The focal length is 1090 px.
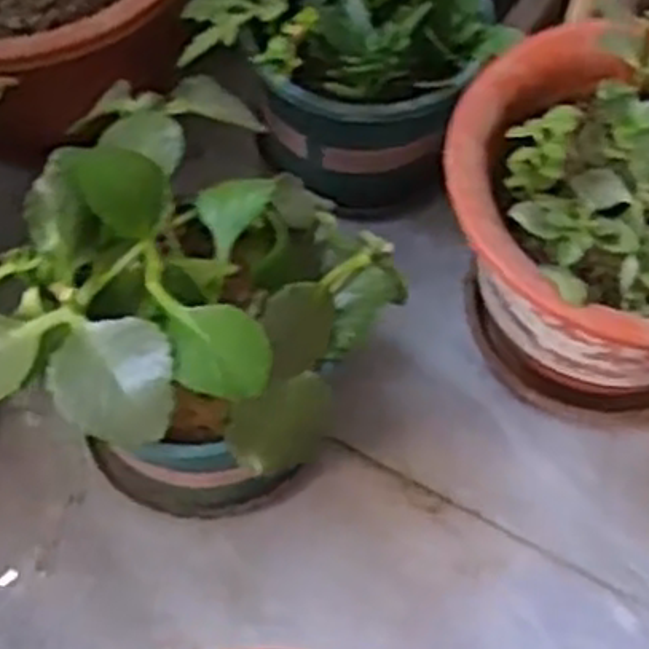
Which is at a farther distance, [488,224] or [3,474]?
[3,474]

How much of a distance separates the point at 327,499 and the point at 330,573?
0.135 feet

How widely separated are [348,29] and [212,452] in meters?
0.243

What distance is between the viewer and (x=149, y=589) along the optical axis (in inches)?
22.33

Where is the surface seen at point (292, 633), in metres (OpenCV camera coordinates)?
(-0.017, 0.163, 0.561)

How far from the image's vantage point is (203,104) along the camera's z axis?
547 millimetres

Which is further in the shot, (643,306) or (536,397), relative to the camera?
(536,397)

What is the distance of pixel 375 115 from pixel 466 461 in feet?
0.644

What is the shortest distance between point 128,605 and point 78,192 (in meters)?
0.246

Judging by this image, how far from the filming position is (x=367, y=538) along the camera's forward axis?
0.586 m

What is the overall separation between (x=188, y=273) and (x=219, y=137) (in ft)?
0.916

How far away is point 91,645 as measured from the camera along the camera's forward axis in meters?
0.555

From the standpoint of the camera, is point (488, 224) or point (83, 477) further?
point (83, 477)

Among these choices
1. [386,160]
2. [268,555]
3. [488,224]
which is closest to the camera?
[488,224]

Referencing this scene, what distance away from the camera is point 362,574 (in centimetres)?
57.7

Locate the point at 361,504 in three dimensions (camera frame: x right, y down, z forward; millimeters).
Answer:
(20, 99, 594)

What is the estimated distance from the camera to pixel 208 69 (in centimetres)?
60.7

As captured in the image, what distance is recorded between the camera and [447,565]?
0.581 metres

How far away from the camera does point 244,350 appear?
0.417 meters

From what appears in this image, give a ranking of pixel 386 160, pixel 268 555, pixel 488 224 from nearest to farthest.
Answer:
pixel 488 224 < pixel 268 555 < pixel 386 160

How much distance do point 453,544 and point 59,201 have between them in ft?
0.955

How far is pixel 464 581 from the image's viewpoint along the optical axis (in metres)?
0.577

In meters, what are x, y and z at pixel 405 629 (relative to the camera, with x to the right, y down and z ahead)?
(0.043, 0.161, 0.565)
